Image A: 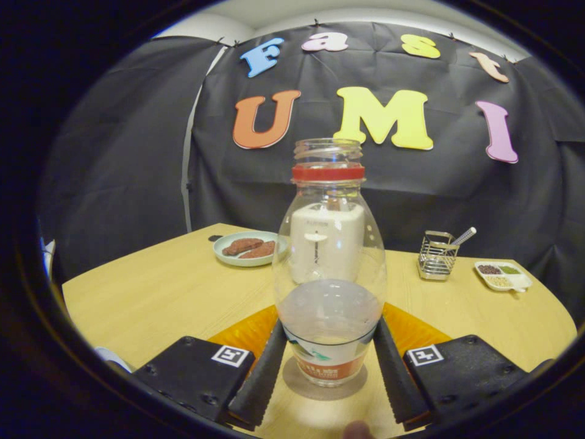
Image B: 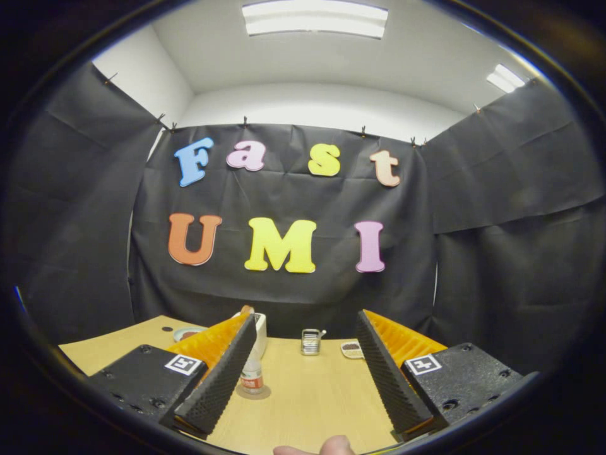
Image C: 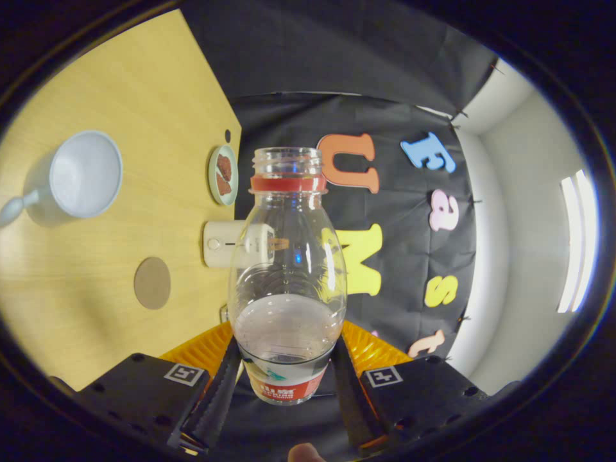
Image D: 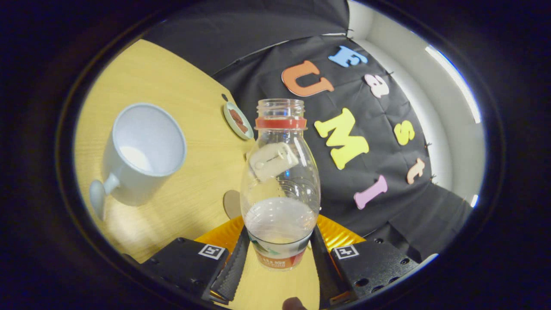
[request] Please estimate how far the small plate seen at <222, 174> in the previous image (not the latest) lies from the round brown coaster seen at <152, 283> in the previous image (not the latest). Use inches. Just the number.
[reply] 17.9
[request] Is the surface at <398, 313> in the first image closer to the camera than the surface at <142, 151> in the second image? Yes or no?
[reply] Yes.
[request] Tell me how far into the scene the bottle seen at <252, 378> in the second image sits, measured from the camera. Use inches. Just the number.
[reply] 15.4
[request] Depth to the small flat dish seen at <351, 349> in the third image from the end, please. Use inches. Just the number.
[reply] 27.1
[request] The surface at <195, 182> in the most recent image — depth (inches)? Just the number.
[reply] 9.3
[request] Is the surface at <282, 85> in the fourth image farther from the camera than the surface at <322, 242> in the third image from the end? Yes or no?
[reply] No.
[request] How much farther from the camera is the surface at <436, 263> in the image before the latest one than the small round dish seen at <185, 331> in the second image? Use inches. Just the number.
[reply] 11.6
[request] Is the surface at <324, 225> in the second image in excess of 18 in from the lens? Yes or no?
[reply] Yes.
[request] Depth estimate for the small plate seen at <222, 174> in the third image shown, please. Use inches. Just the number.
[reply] 24.1
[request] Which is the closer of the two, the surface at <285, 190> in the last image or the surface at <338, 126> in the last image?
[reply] surface at <285, 190> in the last image
